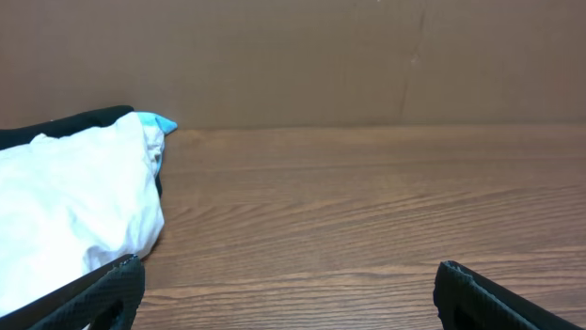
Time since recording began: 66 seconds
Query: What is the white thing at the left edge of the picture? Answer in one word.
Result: Cloth
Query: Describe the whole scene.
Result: A brown wood-grained surface fills most of the view, with a plain brown wall or panel behind it. White, black and light blue fabric is piled at the left. Two dark gripper fingers reach in from the bottom corners.
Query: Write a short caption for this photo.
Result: Folded fabric lies at the left side of a mostly bare wooden table.
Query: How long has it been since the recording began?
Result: It has been 66 seconds since the recording began.
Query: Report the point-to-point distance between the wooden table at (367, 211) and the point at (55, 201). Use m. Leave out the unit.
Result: 0.345
